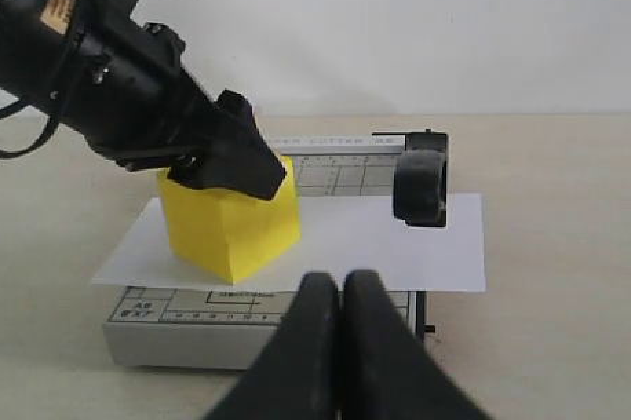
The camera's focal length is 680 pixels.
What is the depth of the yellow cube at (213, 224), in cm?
42.9
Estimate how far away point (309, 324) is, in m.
0.10
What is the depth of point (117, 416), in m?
0.38
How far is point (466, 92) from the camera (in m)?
0.69
